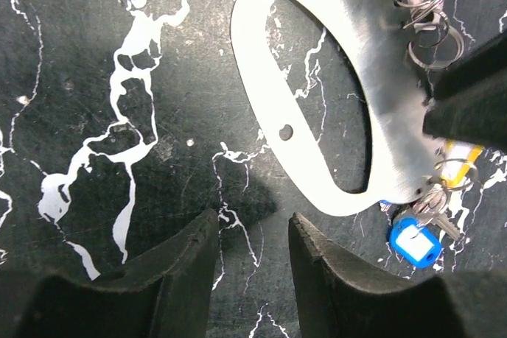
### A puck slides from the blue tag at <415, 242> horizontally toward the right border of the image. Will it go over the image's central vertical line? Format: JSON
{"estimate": "no"}

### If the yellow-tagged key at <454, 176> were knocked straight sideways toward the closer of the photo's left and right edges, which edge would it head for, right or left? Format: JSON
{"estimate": "right"}

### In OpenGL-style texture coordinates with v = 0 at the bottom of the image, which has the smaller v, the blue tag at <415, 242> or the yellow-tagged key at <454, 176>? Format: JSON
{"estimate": "the blue tag"}

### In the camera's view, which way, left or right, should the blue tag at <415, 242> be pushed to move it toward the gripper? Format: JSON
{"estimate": "left"}

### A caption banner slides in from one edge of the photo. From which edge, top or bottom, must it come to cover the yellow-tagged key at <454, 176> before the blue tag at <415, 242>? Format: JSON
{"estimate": "top"}

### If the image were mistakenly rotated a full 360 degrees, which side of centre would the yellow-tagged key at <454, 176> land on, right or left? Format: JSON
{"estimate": "right"}

